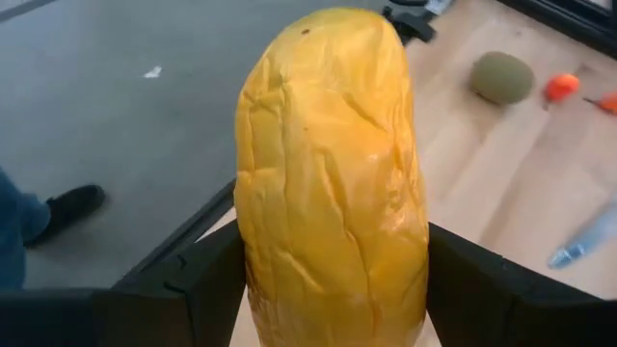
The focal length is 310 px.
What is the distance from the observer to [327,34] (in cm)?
8.2

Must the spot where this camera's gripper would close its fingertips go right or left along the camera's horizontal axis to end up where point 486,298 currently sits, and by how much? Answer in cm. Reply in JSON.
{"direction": "right", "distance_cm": 2.8}

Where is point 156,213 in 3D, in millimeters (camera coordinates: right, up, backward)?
(-546, -139, -1148)

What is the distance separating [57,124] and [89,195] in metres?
0.394

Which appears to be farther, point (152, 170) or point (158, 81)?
point (158, 81)

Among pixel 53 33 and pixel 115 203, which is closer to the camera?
pixel 115 203

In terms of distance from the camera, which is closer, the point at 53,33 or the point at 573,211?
the point at 573,211

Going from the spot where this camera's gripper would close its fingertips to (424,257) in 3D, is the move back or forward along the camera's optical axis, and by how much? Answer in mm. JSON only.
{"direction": "back", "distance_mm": 25}

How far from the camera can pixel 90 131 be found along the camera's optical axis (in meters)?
1.276

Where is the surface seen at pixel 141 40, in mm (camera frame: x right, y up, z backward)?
(-815, 675, -1546)

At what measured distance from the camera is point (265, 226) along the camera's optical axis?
0.080 m

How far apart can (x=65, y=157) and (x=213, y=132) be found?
57.2cm

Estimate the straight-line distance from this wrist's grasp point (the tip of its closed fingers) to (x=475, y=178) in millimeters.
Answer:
278

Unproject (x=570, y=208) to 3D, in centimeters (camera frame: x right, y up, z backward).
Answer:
(27.5, -3.4, -32.2)

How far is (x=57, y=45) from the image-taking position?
4.848 feet

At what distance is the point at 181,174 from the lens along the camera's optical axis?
4.023ft

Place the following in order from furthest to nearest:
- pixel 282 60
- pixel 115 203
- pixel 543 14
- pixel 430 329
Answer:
1. pixel 115 203
2. pixel 543 14
3. pixel 430 329
4. pixel 282 60

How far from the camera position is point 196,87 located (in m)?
1.434

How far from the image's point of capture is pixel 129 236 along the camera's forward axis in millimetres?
1101

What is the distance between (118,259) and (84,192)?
11.31 inches

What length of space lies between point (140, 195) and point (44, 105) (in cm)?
62.5

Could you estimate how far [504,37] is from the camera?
1.469 feet

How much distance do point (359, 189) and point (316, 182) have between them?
0.033 feet

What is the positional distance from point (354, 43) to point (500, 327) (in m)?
0.072

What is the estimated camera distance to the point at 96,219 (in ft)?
3.659

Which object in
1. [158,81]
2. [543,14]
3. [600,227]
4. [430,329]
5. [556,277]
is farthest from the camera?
[158,81]

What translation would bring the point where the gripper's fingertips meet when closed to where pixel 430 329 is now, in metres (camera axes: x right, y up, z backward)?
(0.092, -0.108, -0.146)
